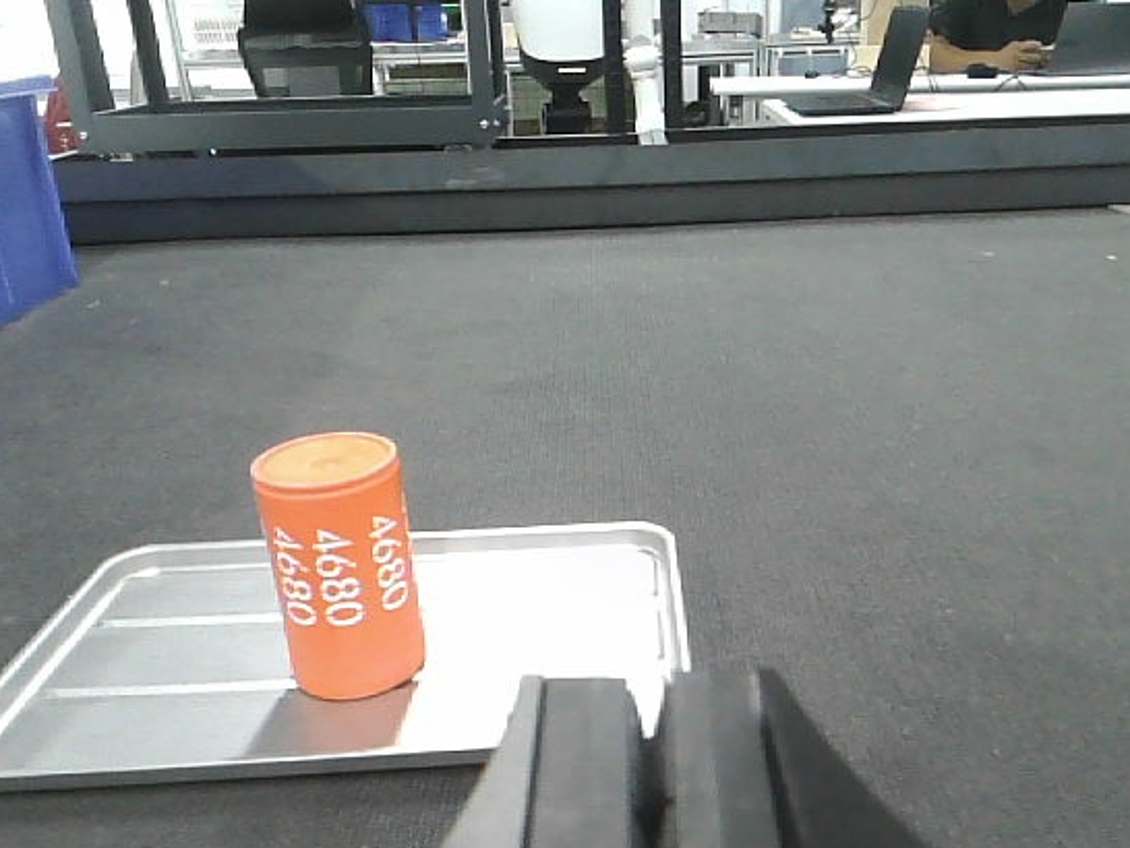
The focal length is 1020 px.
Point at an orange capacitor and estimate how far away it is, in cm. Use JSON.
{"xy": [340, 565], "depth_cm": 32.5}
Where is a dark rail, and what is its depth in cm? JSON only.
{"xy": [597, 197], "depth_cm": 101.8}
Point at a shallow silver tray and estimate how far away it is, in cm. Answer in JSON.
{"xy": [141, 660], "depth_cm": 37.2}
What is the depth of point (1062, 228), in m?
0.941
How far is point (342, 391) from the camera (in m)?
0.632
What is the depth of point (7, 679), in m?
0.351
